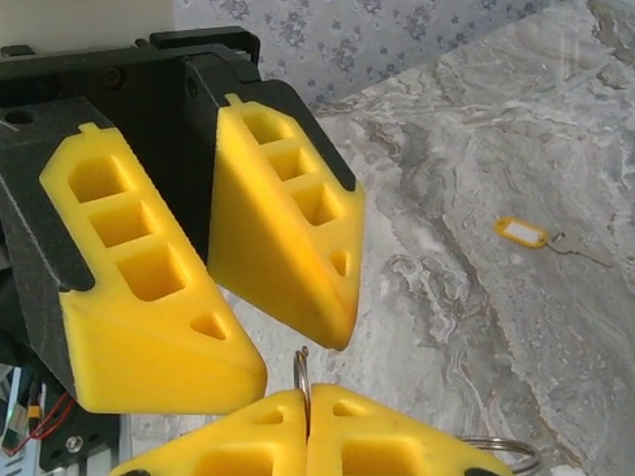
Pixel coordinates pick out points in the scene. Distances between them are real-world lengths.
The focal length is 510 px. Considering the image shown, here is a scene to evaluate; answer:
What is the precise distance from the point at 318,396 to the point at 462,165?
491mm

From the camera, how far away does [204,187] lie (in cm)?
14.2

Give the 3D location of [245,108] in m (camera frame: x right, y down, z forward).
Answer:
(-0.018, -0.033, 0.127)

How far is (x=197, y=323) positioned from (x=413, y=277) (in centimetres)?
38.4

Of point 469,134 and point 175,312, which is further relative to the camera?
point 469,134

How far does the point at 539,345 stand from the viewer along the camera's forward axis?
386 mm

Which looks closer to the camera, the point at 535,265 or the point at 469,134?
the point at 535,265

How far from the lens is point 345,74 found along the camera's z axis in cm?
74.0

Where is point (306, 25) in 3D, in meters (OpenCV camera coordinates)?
(-0.015, -0.287, 0.675)

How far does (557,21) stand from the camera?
681 mm

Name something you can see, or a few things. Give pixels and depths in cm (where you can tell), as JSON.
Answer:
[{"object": "small split ring", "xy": [302, 367]}, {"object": "yellow tag", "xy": [523, 229], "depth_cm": 45.9}]

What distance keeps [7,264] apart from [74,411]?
0.36 metres

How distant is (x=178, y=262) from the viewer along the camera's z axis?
0.316 ft

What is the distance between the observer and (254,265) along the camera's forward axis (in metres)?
0.13

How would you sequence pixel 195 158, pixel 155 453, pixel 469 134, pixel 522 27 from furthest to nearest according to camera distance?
pixel 522 27 → pixel 469 134 → pixel 195 158 → pixel 155 453

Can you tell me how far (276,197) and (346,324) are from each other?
3.3 cm

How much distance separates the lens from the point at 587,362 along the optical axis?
368mm

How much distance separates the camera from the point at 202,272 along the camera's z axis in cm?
9.7
